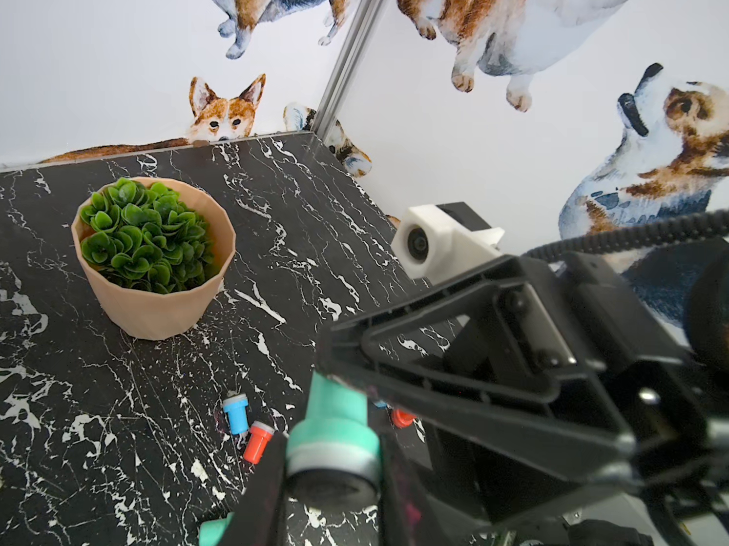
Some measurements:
What distance separates the teal stamp @ (335,438) from the camera (metres)?
0.080 metres
Determine whether the surface at (235,359) or the surface at (651,165) is closer to the camera.
the surface at (235,359)
Tell me how far into the scene the surface at (442,262) sits, measured from the camera. In metres, please.
0.188 metres
what depth is the surface at (119,98) at
In metres, please.
0.433 metres
Depth check: which is nearer the camera, the surface at (101,268) or the surface at (559,190)?
the surface at (101,268)
